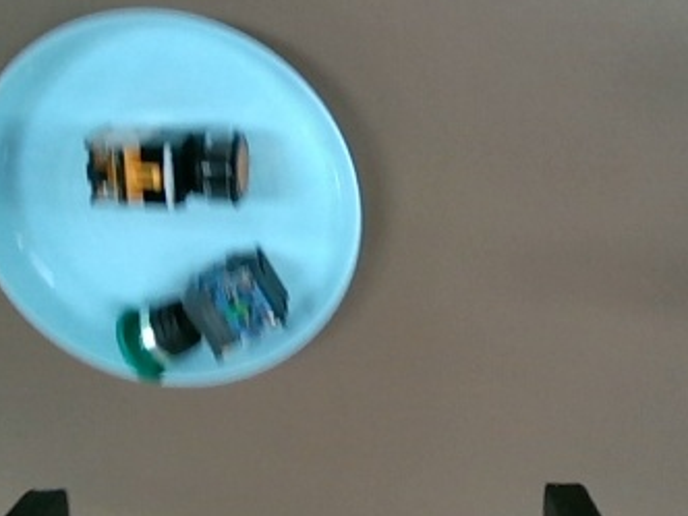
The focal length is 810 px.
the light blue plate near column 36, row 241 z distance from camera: 0.405 m
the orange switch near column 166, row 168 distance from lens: 0.344 m
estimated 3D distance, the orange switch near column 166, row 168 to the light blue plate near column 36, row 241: 0.103 m
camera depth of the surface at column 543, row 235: 0.390 m
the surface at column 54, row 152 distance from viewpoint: 0.387 m
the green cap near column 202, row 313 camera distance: 0.381 m
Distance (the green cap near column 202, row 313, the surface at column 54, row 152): 0.106 m
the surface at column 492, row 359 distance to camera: 0.422 m
